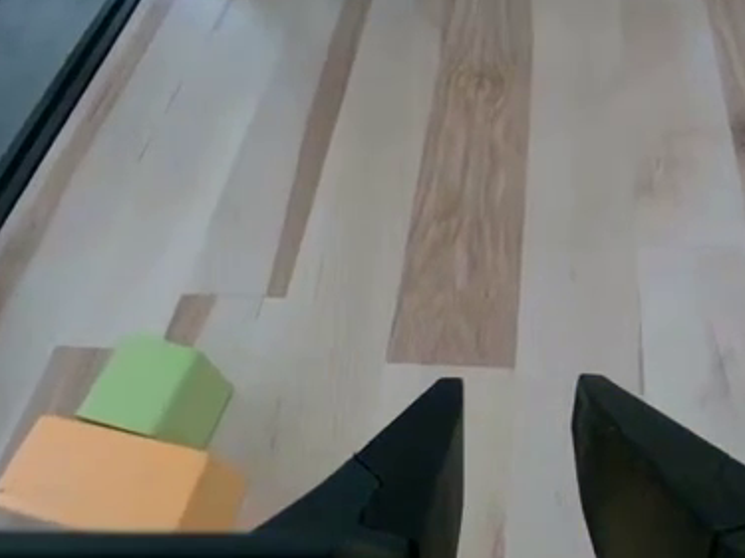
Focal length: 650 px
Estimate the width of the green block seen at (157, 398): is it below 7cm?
Yes
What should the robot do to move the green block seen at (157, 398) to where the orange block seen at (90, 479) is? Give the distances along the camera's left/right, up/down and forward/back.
Left by 1.4cm, down by 2.2cm, back by 1.3cm
